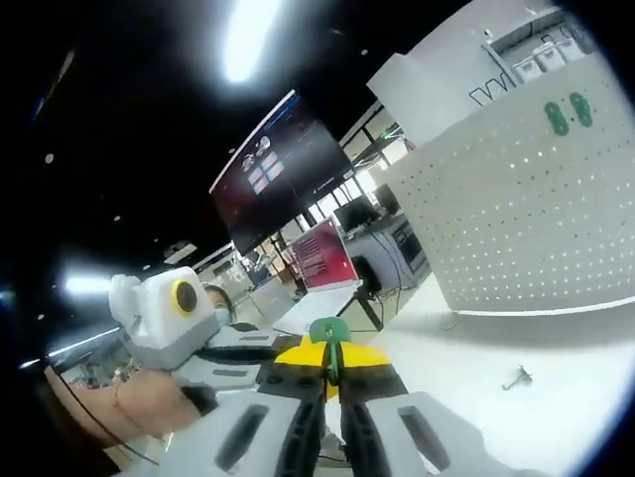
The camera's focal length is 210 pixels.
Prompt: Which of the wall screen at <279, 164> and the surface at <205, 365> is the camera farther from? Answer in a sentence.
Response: Of the wall screen at <279, 164> and the surface at <205, 365>, the more remote from the camera is the wall screen at <279, 164>.

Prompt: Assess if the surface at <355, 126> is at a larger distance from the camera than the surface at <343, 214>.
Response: Yes

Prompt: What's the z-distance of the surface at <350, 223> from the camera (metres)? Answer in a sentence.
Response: The surface at <350, 223> has a depth from the camera of 2.84 m.

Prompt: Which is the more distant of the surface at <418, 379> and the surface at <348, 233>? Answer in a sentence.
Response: Comparing the surface at <348, 233> and the surface at <418, 379>, the more distant object is the surface at <348, 233>.

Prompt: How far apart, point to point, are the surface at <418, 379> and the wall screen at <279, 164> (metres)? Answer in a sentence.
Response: The estimated distance from the wall screen at <279, 164> to the surface at <418, 379> is 0.70 m.

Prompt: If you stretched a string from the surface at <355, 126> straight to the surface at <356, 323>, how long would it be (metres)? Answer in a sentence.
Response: The actual distance between the surface at <355, 126> and the surface at <356, 323> is close to 3.59 m.

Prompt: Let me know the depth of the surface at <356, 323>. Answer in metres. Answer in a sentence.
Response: The surface at <356, 323> is at a depth of 2.25 m.

